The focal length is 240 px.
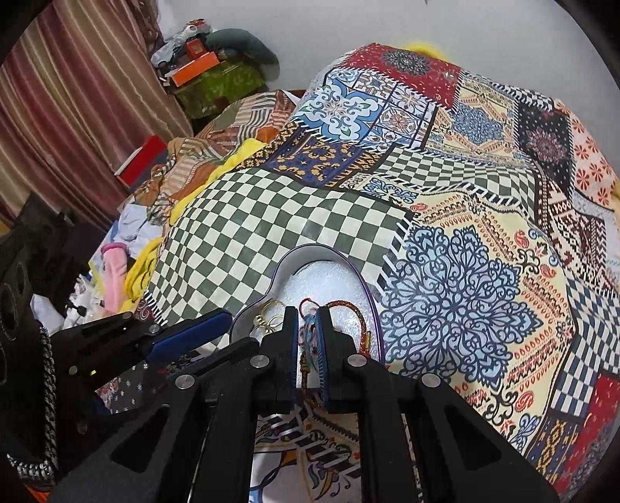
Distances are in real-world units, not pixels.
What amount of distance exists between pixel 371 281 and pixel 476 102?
1.542 ft

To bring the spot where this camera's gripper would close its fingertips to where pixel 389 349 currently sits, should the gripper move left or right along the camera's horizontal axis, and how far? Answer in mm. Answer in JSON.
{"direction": "right", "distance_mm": 59}

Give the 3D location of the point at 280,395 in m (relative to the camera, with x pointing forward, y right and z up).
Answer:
(0.065, -0.007, -0.043)

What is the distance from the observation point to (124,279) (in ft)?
1.657

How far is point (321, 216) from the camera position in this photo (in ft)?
0.661

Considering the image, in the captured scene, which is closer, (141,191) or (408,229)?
(408,229)

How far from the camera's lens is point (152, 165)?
2.860ft

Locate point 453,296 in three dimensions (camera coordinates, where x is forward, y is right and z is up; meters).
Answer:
(0.146, 0.109, -0.029)

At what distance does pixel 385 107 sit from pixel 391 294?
12.92 inches

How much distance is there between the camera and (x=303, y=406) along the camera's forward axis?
0.142 meters

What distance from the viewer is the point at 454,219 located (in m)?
0.167

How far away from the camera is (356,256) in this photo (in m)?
0.181

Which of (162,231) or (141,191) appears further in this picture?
(141,191)

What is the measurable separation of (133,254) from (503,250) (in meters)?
0.753

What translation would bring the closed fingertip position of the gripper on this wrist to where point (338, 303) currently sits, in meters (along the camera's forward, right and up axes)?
(0.024, 0.022, 0.005)

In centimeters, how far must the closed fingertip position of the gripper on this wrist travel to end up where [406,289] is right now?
8.1

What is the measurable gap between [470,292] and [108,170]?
1.820 m

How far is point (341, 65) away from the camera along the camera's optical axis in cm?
36.7

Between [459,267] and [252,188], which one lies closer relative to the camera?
[459,267]

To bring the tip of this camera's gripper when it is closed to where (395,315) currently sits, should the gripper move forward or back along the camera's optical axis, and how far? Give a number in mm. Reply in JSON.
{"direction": "forward", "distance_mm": 28}

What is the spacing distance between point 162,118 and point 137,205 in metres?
1.058

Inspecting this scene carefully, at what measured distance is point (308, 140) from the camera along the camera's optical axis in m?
0.313

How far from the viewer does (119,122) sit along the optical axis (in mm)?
1054

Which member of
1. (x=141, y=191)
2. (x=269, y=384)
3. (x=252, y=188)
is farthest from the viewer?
(x=141, y=191)

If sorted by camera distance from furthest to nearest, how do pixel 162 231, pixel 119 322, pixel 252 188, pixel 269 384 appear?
pixel 162 231, pixel 252 188, pixel 119 322, pixel 269 384

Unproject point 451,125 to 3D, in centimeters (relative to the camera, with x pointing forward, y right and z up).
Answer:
(31.0, 25.9, 22.6)

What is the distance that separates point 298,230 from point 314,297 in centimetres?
6.5
